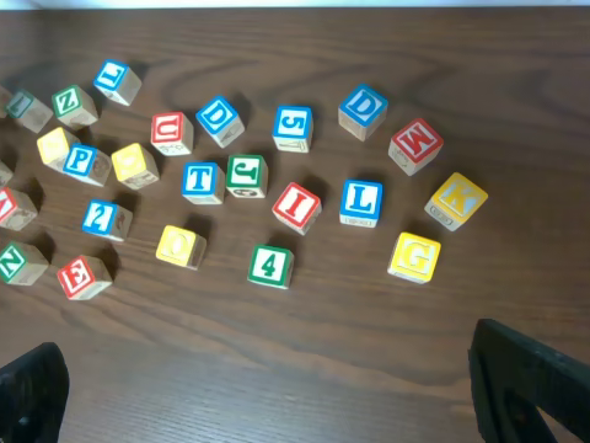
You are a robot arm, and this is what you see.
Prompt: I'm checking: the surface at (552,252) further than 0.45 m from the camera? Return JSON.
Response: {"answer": false}

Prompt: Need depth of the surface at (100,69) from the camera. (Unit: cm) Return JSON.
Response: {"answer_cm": 42.4}

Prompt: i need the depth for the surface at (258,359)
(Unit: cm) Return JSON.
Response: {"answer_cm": 33.3}

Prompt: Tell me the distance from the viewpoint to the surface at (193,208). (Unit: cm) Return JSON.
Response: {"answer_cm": 37.1}

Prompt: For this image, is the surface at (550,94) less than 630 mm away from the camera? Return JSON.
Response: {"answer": true}

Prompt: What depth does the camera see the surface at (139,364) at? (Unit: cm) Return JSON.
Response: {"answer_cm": 34.3}

